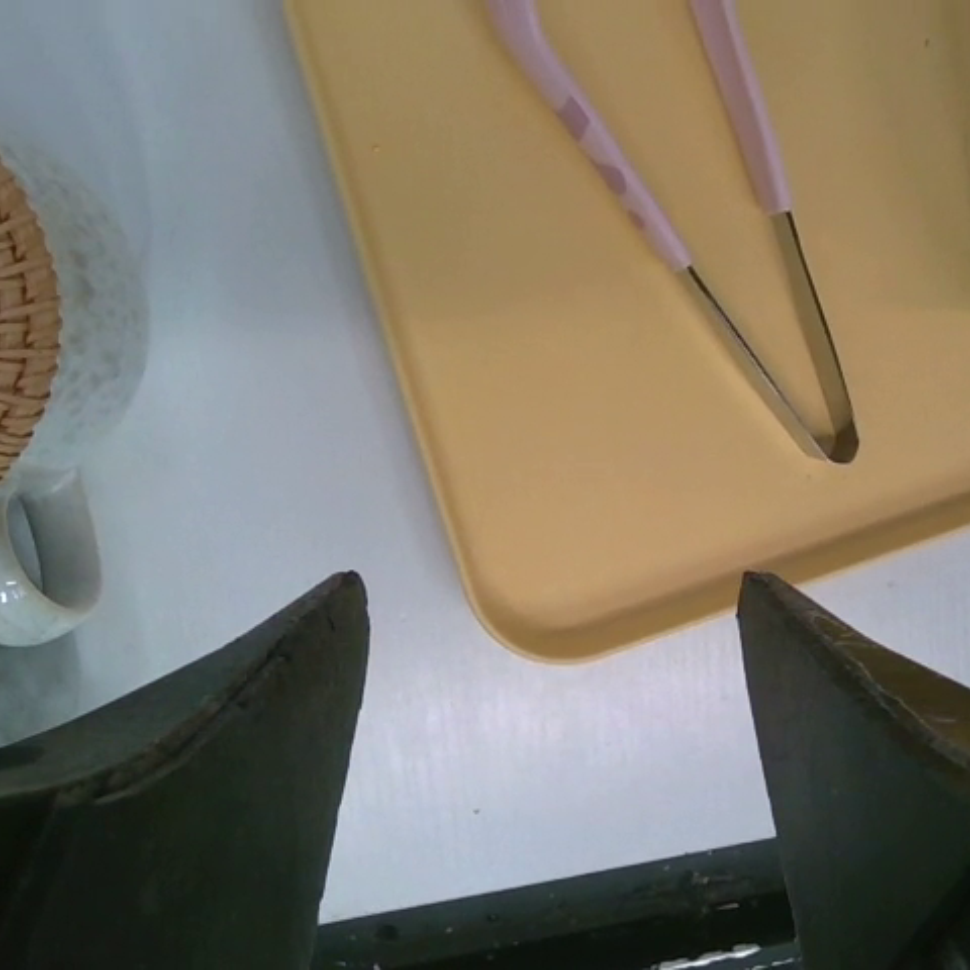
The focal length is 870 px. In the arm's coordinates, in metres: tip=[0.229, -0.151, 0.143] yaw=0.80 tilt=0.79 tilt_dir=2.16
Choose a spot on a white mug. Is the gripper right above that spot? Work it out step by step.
White mug: at (19, 611)
Where the gripper would land: (472, 496)
Offset right in the image ≈ -0.108 m
Offset up in the image ≈ -0.015 m
Image right, in the arm's axes = (cos(yaw), sin(yaw)) = (cos(0.80), sin(0.80)) = (0.697, 0.717)
Image up, in the arm's axes = (-sin(yaw), cos(yaw)) = (-0.717, 0.697)
Move = offset right × image right + offset up × image up = -0.108 × (0.697, 0.717) + (-0.015) × (-0.717, 0.697) = (-0.065, -0.088) m
Goal = tip + move = (0.229, -0.151) + (-0.065, -0.088) = (0.164, -0.239) m
Length of the move = √((-0.065)² + (-0.088)²) = 0.109 m
Lined up (within 0.02 m)? 0.109 ≥ 0.02, so no
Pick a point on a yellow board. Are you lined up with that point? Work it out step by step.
Yellow board: at (625, 483)
Where the gripper would land: (472, 496)
Offset right in the image ≈ 0.051 m
Offset up in the image ≈ 0.002 m
Image right, in the arm's axes = (cos(yaw), sin(yaw)) = (cos(0.80), sin(0.80)) = (0.697, 0.717)
Image up, in the arm's axes = (-sin(yaw), cos(yaw)) = (-0.717, 0.697)
Move = offset right × image right + offset up × image up = 0.051 × (0.697, 0.717) + 0.002 × (-0.717, 0.697) = (0.034, 0.038) m
Goal = tip + move = (0.229, -0.151) + (0.034, 0.038) = (0.263, -0.113) m
Length of the move = √(0.034² + 0.038²) = 0.051 m
Lined up (within 0.02 m)? 0.051 ≥ 0.02, so no
